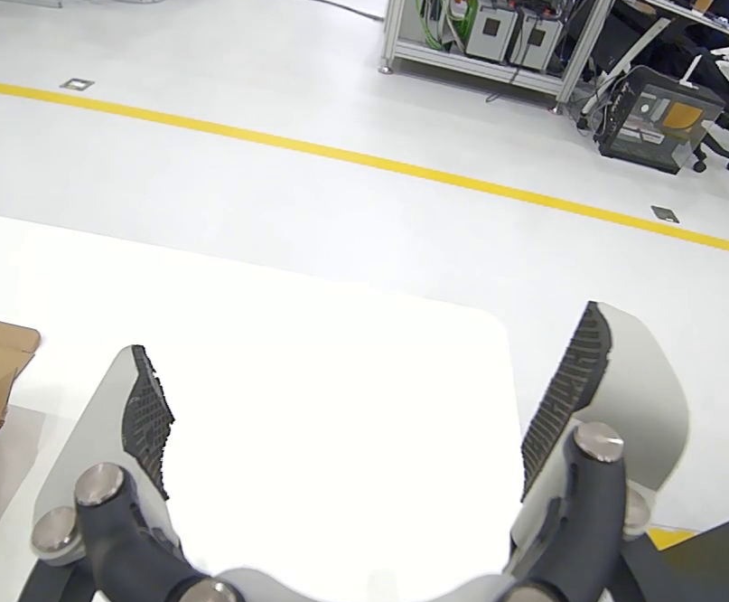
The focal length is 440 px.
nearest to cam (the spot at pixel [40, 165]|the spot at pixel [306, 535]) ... spot at pixel [306, 535]
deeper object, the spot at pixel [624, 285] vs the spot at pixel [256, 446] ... spot at pixel [624, 285]
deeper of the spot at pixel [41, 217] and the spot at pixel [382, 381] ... spot at pixel [41, 217]
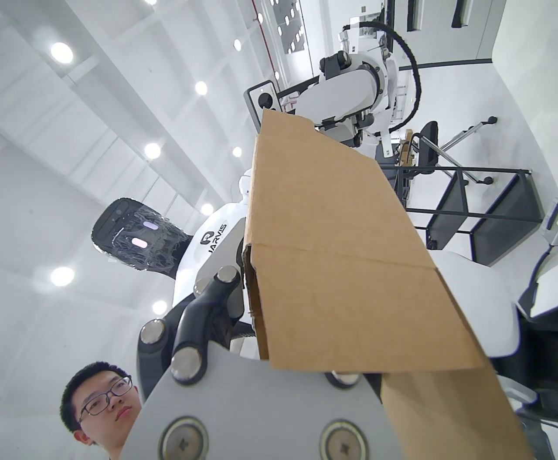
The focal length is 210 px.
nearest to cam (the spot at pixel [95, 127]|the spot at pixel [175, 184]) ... spot at pixel [95, 127]
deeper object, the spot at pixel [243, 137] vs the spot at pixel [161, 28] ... spot at pixel [243, 137]
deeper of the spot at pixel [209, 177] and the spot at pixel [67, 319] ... spot at pixel [209, 177]
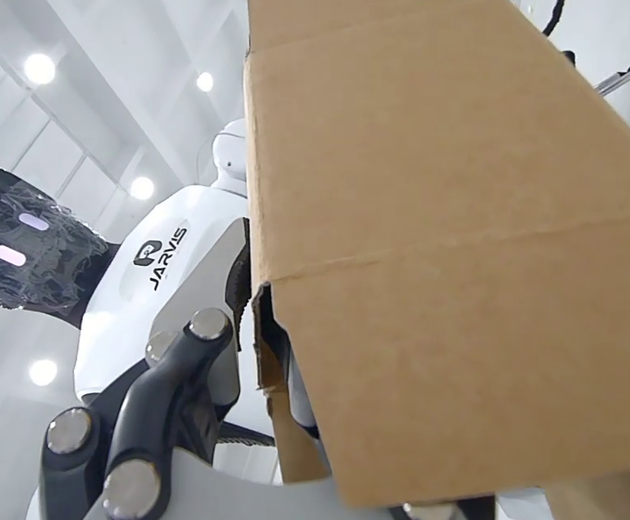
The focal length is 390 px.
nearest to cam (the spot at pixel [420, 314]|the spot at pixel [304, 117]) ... spot at pixel [420, 314]
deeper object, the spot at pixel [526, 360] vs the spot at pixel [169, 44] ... spot at pixel [169, 44]
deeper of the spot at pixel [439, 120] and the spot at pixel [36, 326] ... spot at pixel [36, 326]
